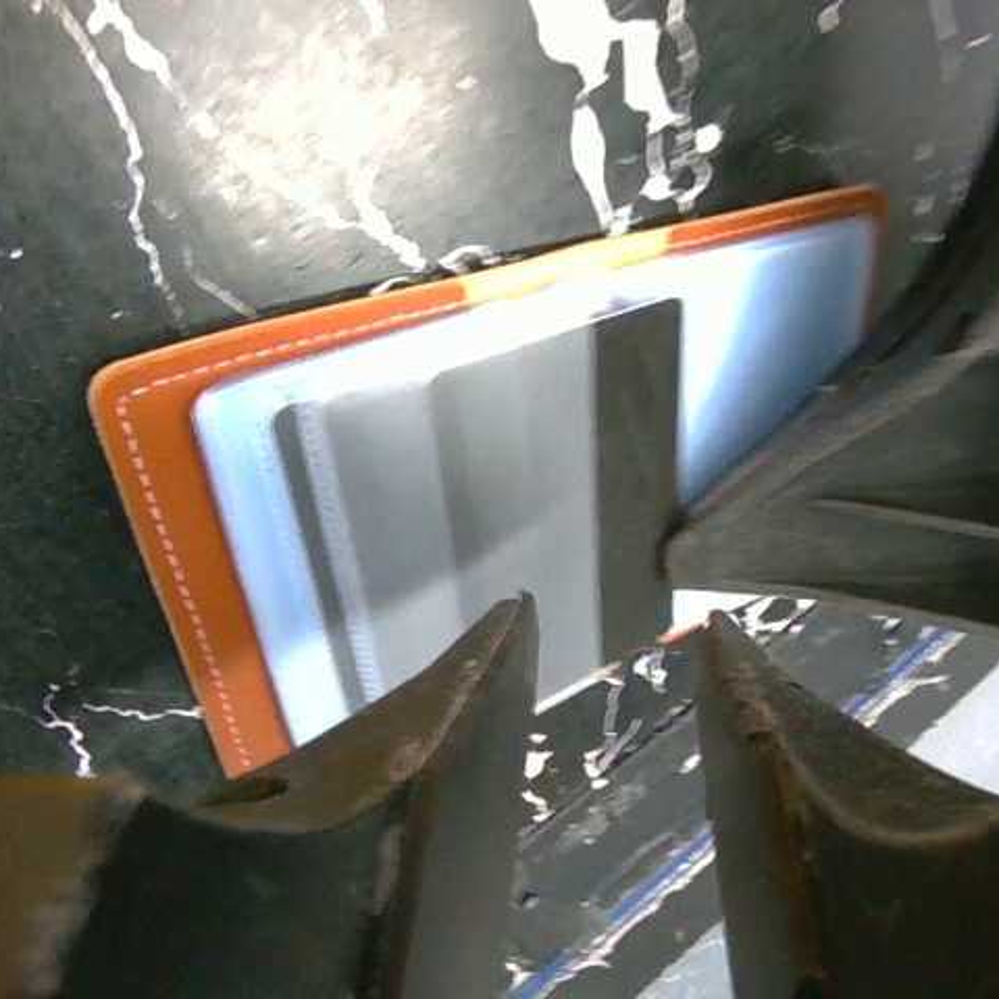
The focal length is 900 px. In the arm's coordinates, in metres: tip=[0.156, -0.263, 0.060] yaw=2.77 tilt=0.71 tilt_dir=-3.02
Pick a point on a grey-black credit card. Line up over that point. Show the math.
Grey-black credit card: at (481, 477)
Going straight down, the gripper lands at: (507, 528)
Error right in the image ~ -0.004 m
Error up in the image ~ 0.013 m
Image right, in the arm's axes = (cos(yaw), sin(yaw)) = (cos(2.77), sin(2.77)) = (-0.932, 0.363)
Image up, in the arm's axes = (-sin(yaw), cos(yaw)) = (-0.363, -0.932)
Move = error right * image right + error up * image up = -0.004 * (-0.932, 0.363) + 0.013 * (-0.363, -0.932) = (-0.001, -0.014) m
New position = tip + move = (0.156, -0.263) + (-0.001, -0.014) = (0.155, -0.277) m
Length of the move = sqrt((-0.001)**2 + (-0.014)**2) = 0.014 m
Lined up before moving (within 0.02 m)? 0.014 < 0.02, so yes
